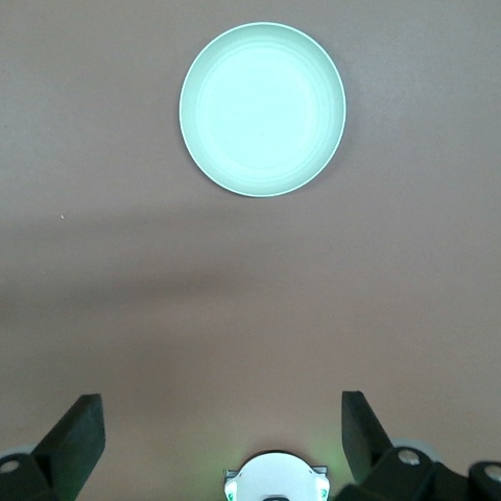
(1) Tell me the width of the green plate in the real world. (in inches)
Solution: 8.9 in.
